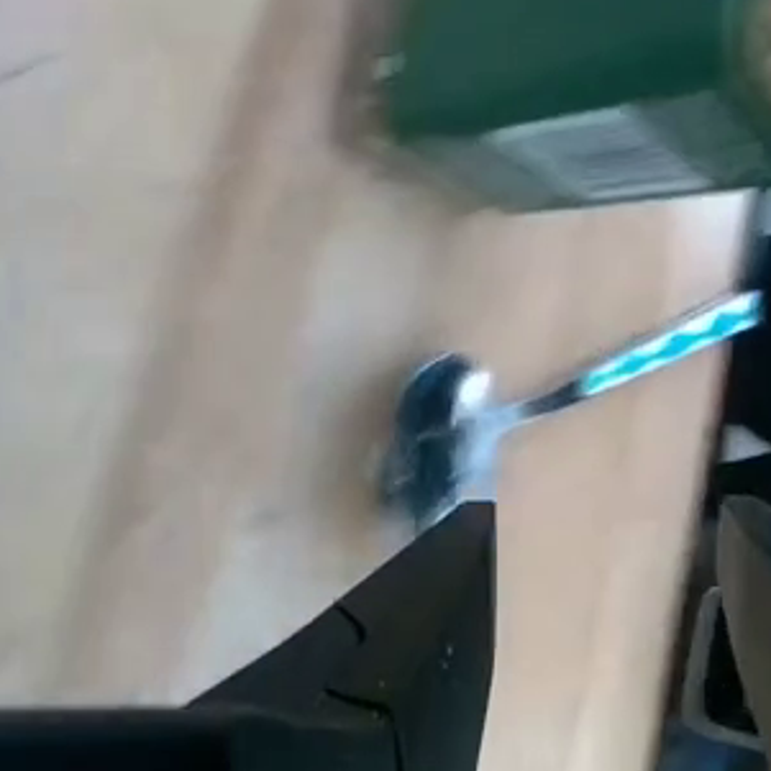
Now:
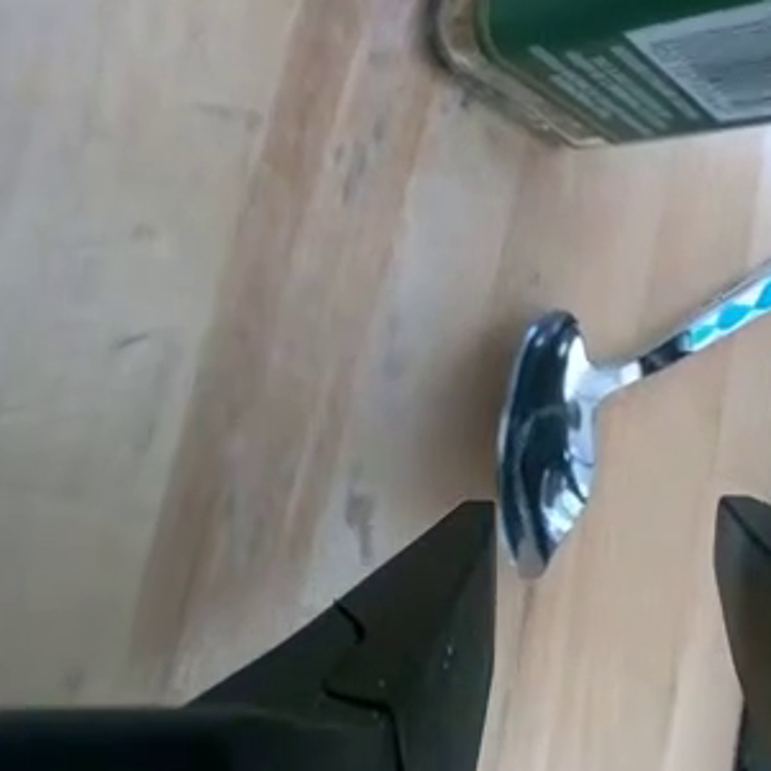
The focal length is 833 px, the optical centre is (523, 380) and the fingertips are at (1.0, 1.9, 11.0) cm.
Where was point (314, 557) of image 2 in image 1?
[223, 563]
